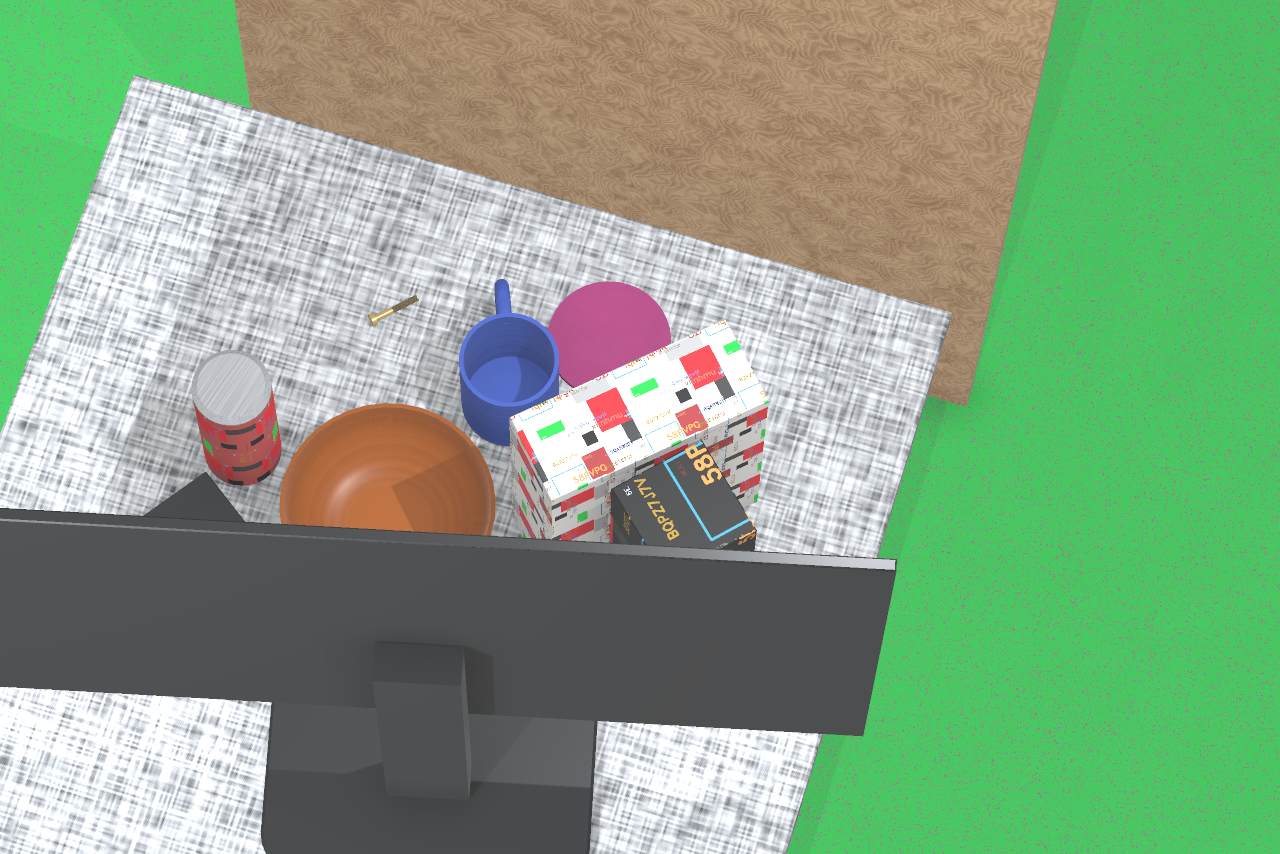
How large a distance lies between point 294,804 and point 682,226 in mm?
838

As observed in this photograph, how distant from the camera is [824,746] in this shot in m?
4.13

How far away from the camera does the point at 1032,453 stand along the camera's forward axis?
165.97 inches

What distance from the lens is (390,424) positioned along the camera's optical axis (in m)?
3.44

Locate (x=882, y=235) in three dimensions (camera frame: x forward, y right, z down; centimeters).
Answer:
(393.3, 18.9, -15.0)

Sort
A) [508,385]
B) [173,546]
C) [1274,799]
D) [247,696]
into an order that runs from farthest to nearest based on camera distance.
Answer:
[1274,799] > [508,385] > [247,696] > [173,546]

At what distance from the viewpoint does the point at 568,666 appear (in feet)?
10.35

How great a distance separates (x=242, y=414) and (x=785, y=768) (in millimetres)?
437

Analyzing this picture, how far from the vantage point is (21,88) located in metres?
4.31

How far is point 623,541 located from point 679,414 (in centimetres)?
10.1

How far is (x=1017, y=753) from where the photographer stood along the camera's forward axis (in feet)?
13.55

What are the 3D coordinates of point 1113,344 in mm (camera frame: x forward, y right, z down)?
(4249, 400, -70)

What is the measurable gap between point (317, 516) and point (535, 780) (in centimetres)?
23.9

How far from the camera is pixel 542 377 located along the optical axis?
3475 millimetres

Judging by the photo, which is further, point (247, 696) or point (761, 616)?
point (247, 696)

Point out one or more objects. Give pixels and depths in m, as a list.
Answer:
- can (237, 417): 3.325 m
- box (636, 433): 3.247 m

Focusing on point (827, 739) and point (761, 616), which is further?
point (827, 739)

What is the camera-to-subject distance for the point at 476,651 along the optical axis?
3134 mm
